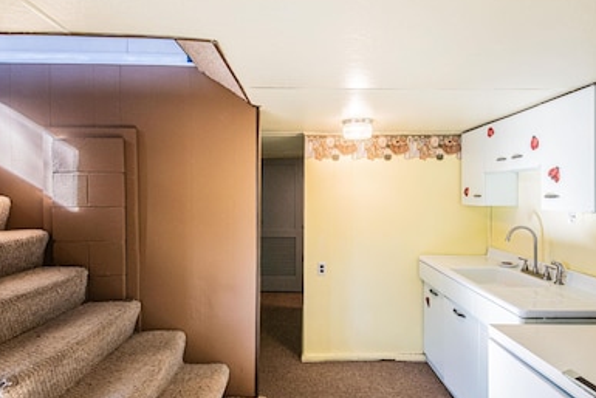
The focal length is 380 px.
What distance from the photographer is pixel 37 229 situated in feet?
8.21

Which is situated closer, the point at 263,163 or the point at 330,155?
the point at 330,155

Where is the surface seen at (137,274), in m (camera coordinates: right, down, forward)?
(-1.05, 0.49, 2.54)

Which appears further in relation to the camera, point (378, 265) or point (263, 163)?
point (263, 163)

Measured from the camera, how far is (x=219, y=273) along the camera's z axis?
2579 mm

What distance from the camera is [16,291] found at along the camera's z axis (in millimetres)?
1872

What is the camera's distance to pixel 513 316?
6.26 ft

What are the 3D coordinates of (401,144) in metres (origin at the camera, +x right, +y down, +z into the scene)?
(0.92, -0.48, 3.34)

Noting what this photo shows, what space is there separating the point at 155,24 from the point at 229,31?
0.23 metres

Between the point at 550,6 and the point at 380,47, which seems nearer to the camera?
the point at 550,6

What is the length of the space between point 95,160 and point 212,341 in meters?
1.41

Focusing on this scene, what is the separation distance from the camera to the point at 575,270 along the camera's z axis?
2.24 m

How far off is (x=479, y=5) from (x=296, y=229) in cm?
491

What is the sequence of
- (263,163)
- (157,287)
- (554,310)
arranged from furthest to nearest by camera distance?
(263,163) → (157,287) → (554,310)

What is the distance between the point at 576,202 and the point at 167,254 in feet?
7.78

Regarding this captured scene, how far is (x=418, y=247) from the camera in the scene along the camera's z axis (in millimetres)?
3375

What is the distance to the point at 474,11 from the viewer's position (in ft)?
3.50

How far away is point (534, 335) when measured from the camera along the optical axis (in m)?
1.57

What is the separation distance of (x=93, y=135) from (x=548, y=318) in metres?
2.81

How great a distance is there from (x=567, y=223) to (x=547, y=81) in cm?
103

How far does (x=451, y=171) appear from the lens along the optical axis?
3.34 metres

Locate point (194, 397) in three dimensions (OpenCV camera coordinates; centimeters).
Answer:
(-55, 106, 208)

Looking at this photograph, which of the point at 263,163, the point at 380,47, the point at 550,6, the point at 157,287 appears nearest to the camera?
the point at 550,6
